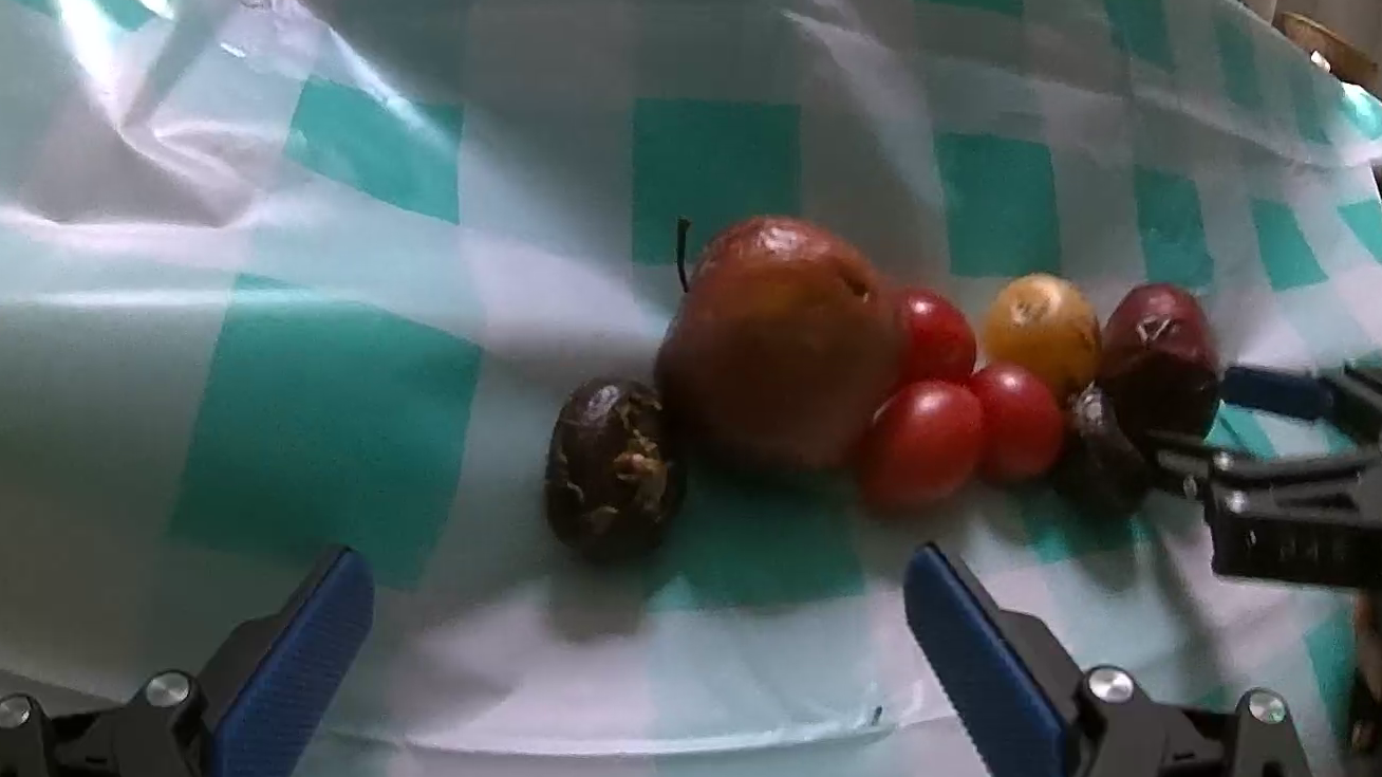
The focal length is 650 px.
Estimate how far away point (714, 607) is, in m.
0.149
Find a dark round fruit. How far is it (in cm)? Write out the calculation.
Location: (617, 473)
Endpoints: (615, 378), (615, 560)
Size in the image = 560 - 378 = 182 px
True size ≈ 4.2 cm
Depth = focal length × true size / size in the image = 650 × 4.2 / 182 = 15.0 cm
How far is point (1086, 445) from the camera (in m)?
0.156
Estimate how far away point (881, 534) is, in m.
0.164
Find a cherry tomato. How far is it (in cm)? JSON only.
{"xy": [921, 448], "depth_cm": 15.4}
